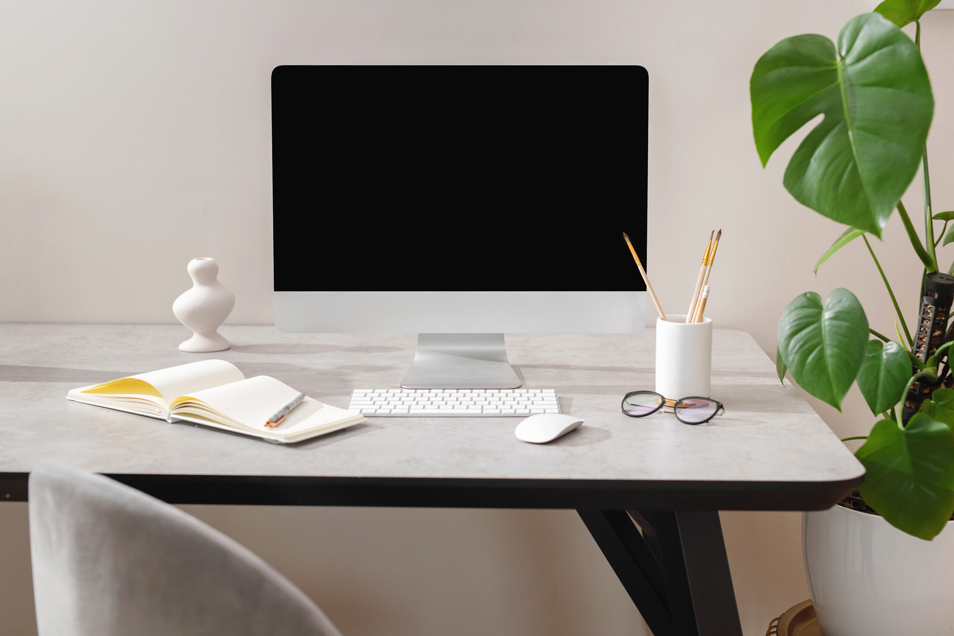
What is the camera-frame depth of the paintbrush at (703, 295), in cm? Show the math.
Edges: (721, 229), (693, 323)
True size parallel to the image plane ≈ 13.6 cm
Size in the image = √((721 - 693)² + (323 - 229)²) = 98 px
Focal length ≈ 710 px
Depth = focal length × true size / size in the image = 710 × 13.6 / 98 = 98.5 cm
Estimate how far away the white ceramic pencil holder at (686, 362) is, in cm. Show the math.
Edges: (683, 314), (681, 398)
True size parallel to the image plane ≈ 11.6 cm
Size in the image = √((683 - 681)² + (398 - 314)²) = 84 px
Depth = focal length × true size / size in the image = 710 × 11.6 / 84 = 98.0 cm
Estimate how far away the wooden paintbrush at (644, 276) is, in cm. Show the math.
Edges: (624, 232), (664, 320)
True size parallel to the image plane ≈ 13.9 cm
Size in the image = √((664 - 624)² + (320 - 232)²) = 97 px
Depth = focal length × true size / size in the image = 710 × 13.9 / 97 = 101.7 cm
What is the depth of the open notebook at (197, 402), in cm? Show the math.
Edges: (69, 391), (363, 419)
True size parallel to the image plane ≈ 38.9 cm
Size in the image = √((363 - 69)² + (419 - 391)²) = 295 px
Depth = focal length × true size / size in the image = 710 × 38.9 / 295 = 93.6 cm
